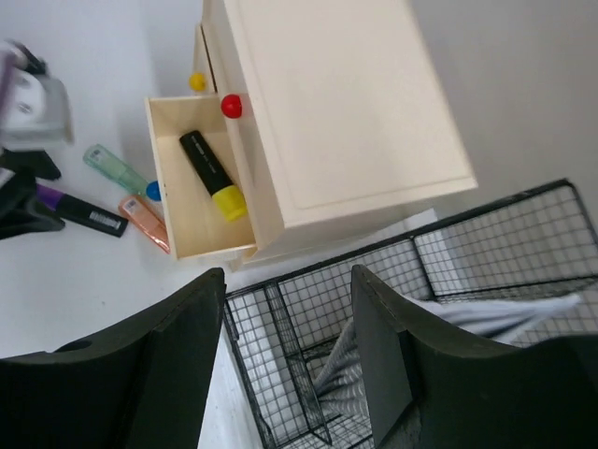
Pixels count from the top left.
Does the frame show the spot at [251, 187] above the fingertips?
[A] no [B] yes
B

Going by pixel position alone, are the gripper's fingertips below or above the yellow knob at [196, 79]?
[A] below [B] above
A

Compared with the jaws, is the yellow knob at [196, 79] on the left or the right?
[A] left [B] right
A

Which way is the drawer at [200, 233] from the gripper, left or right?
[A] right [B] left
B

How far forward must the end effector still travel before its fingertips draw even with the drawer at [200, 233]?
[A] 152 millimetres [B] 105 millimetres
A

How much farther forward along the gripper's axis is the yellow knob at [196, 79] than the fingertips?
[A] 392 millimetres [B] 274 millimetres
B

